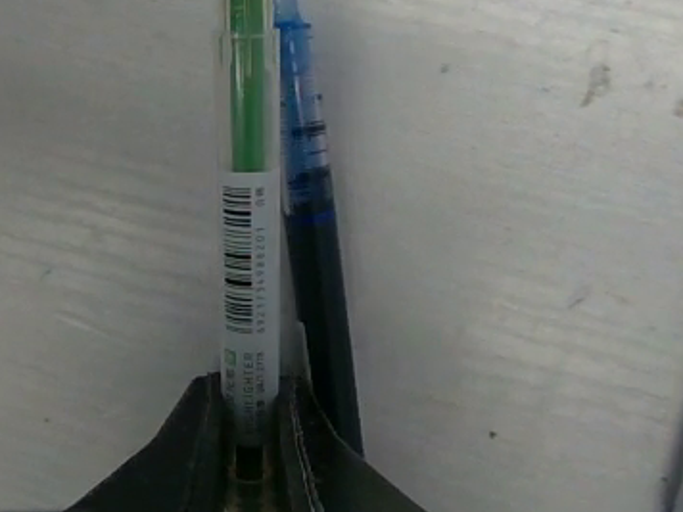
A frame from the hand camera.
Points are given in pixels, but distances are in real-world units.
Measured point to point, the spot at (394, 336) and the spot at (75, 470) are 75 millimeters apart.
The spot at (394, 336) is at a depth of 147 millimeters.
The vector from the spot at (217, 305) to the spot at (31, 411) has a length of 48 millimeters.
From the lens, the spot at (217, 305) is about 147 millimeters away.
The z-distance from the camera to the spot at (215, 491) is 98 millimeters.
The spot at (83, 430) sits 155 millimeters from the camera.
From where the picture was taken, the spot at (31, 411) is about 155 millimeters away.
The picture puts the spot at (75, 470) at a depth of 157 millimeters.
